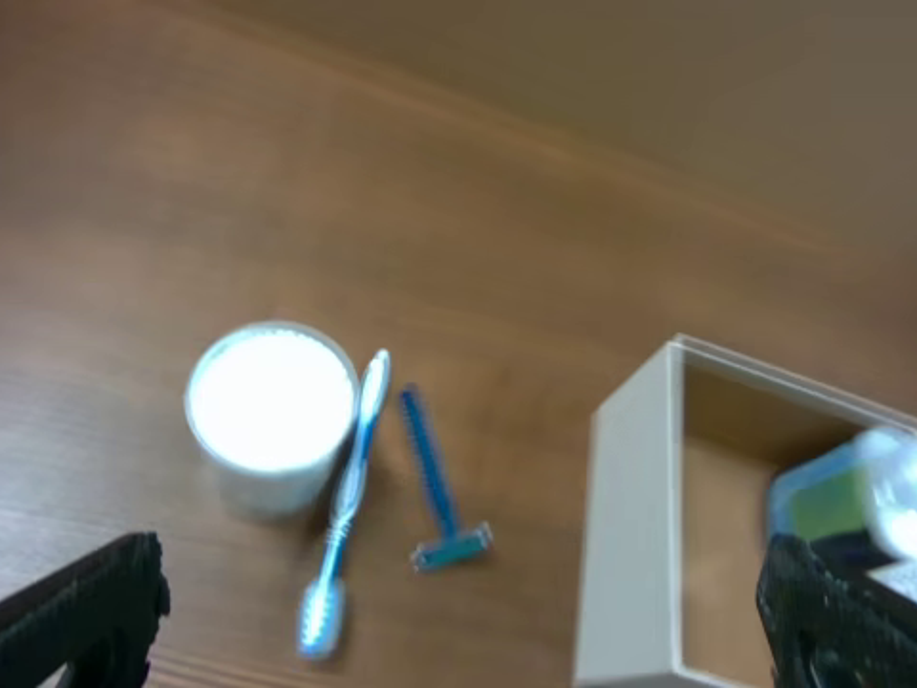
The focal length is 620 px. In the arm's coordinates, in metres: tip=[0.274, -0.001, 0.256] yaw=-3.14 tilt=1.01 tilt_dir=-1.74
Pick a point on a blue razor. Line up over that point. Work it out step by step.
Blue razor: at (461, 543)
Going straight down, the gripper lands at: (326, 665)
Gap right in the picture ≈ 0.071 m
Gap up in the picture ≈ 0.067 m
Picture right, in the arm's axes = (cos(yaw), sin(yaw)) = (cos(-3.14), sin(-3.14)) = (-1.000, -0.002)
Picture up, in the arm's axes = (-sin(yaw), cos(yaw)) = (0.002, -1.000)
Move = gap right × picture right + gap up × picture up = 0.071 × (-1.000, -0.002) + 0.067 × (0.002, -1.000) = (-0.071, -0.067) m
New position = tip + move = (0.274, -0.001) + (-0.071, -0.067) = (0.203, -0.068) m
Distance to move = √((-0.071)² + (-0.067)²) = 0.098 m
Lined up to begin with (within 0.02 m)? 0.098 ≥ 0.02, so no
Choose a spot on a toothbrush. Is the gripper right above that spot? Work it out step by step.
Toothbrush: at (321, 614)
Going straight down, the gripper lands at: (326, 665)
Gap right in the picture ≈ -0.007 m
Gap up in the picture ≈ 0.022 m
Picture right, in the arm's axes = (cos(yaw), sin(yaw)) = (cos(-3.14), sin(-3.14)) = (-1.000, -0.002)
Picture up, in the arm's axes = (-sin(yaw), cos(yaw)) = (0.002, -1.000)
Move = gap right × picture right + gap up × picture up = -0.007 × (-1.000, -0.002) + 0.022 × (0.002, -1.000) = (0.007, -0.022) m
New position = tip + move = (0.274, -0.001) + (0.007, -0.022) = (0.281, -0.023) m
Distance to move = √(0.007² + (-0.022)²) = 0.023 m
Lined up (within 0.02 m)? 0.023 ≥ 0.02, so no
